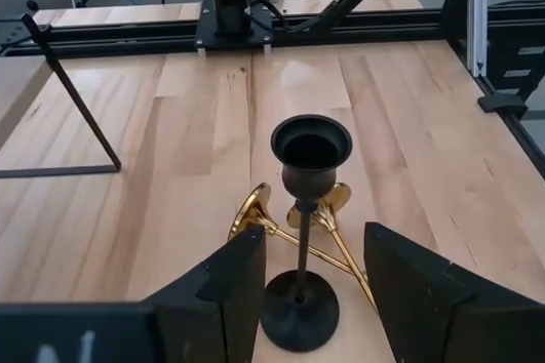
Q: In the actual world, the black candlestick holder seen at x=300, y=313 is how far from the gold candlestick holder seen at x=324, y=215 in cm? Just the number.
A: 8.5
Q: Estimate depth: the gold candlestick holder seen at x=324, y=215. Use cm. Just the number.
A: 29.6
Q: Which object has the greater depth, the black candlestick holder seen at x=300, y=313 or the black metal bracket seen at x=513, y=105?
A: black metal bracket
